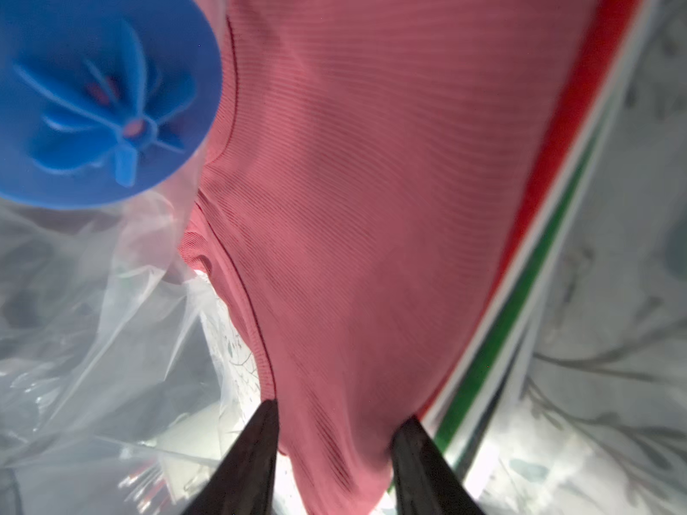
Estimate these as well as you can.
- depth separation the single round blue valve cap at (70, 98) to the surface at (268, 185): 7.0 centimeters
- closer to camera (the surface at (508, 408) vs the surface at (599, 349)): the surface at (599, 349)
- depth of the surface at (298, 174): 10.8 centimeters
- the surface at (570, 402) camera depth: 8.3 centimeters
